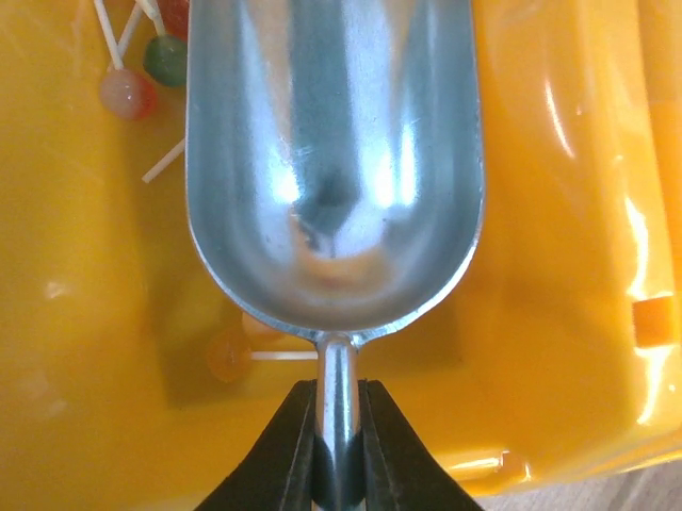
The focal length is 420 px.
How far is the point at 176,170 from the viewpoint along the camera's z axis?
5.18 inches

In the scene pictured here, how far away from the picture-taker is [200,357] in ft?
0.437

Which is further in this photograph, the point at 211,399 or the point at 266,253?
the point at 211,399

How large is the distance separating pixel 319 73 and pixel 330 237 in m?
0.040

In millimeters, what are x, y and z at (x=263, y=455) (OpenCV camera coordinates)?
(-11, 29, 61)

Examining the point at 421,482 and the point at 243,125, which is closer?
the point at 421,482

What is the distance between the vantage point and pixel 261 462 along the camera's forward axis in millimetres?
59

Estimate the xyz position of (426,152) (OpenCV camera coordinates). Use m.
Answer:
(0.021, -0.025, 0.100)

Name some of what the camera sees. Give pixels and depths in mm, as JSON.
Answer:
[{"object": "scoop bowl", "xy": [336, 160], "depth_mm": 103}]

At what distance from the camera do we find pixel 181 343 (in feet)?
0.436

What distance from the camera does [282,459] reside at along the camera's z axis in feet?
0.198

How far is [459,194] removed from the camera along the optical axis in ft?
0.306

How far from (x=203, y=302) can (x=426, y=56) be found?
96mm

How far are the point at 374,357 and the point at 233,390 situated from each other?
4.7cm

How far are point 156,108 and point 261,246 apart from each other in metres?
0.068

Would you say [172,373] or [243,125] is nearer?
[243,125]

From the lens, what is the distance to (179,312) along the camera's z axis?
133 mm

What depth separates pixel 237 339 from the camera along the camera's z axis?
13.3 centimetres
